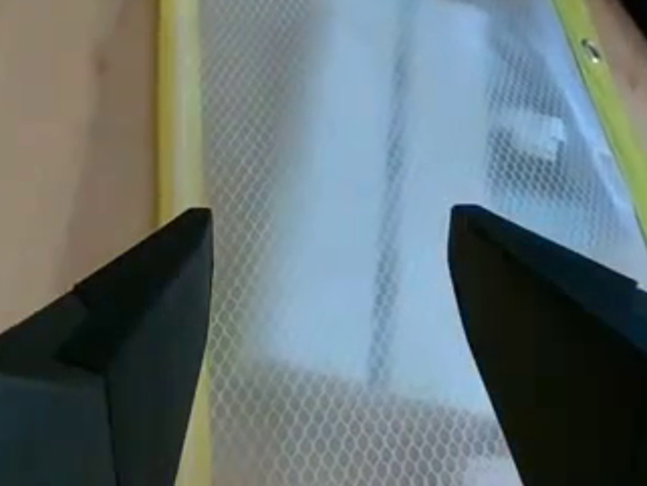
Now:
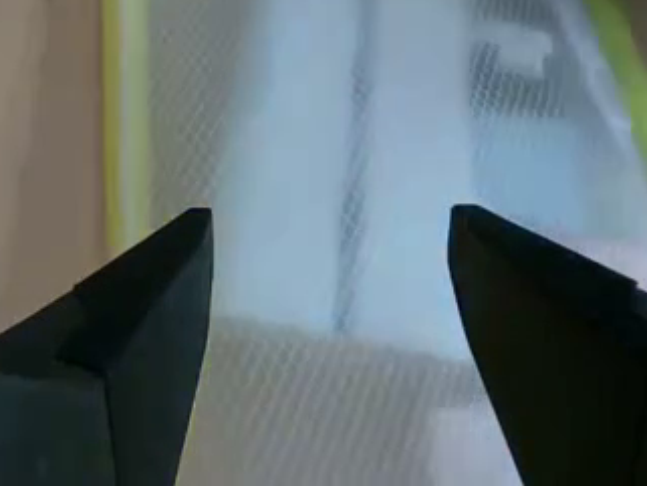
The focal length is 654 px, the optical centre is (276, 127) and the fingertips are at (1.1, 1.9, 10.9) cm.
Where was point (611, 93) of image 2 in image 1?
[615, 176]
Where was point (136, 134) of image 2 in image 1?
[188, 194]
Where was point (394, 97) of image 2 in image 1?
[423, 169]
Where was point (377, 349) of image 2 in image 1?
[409, 401]
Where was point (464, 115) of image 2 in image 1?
[485, 191]
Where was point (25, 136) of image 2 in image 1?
[80, 192]
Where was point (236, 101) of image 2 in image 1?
[281, 170]
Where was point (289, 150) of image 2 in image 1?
[329, 213]
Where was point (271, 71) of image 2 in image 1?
[312, 142]
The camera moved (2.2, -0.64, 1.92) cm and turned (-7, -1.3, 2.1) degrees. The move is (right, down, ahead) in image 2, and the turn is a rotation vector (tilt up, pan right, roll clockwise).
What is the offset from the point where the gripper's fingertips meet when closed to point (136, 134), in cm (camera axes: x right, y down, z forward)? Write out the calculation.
Match in image 1: (188, 194)
Lens distortion: small
Corrected for the turn = (188, 194) rotated by (7, 1.3, -2.1) degrees = (205, 117)
Parallax in x = 205 - 136 = 69 px
Pixels from centre = 205 - 276 = -71 px
Depth = (focal length * move right - pixels from centre * move ahead) / parallax = (654 * 2.2 - (-71) * 1.92) / 69 = (1438.8 - (-136.32)) / 69 = 1575.12 / 69 = 22.8 cm
Right of the camera = (x - centre x) * depth / focal length = (136 - 276) * 22.8 / 654 = -4.9 cm
Down from the camera = (y - centre y) * depth / focal length = (134 - 127) * 22.8 / 654 = 0.2 cm
From the fingertips = (right, down, depth) - fingertips = (-4.9, 0.2, 22.8) - (1.1, 1.9, 10.9) = (-6.0, -1.7, 11.9) cm
Would the fingertips close on that exact spot? no
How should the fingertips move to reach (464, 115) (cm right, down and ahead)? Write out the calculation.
Match in image 1: (485, 191)
Lens distortion: small
Corrected for the turn = (485, 191) rotated by (7, 1.3, -2.1) degrees = (501, 103)
Parallax in x = 501 - 464 = 37 px
Pixels from centre = 501 - 276 = 225 px
Depth = (focal length * move right - pixels from centre * move ahead) / parallax = (654 * 2.2 - 225 * 1.92) / 37 = (1438.8 - 432) / 37 = 1006.8 / 37 = 27.2 cm
Right of the camera = (x - centre x) * depth / focal length = (464 - 276) * 27.2 / 654 = 7.8 cm
Down from the camera = (y - centre y) * depth / focal length = (115 - 127) * 27.2 / 654 = -0.5 cm
From the fingertips = (right, down, depth) - fingertips = (7.8, -0.5, 27.2) - (1.1, 1.9, 10.9) = (6.7, -2.4, 16.3) cm
Would the fingertips close on that exact spot? no
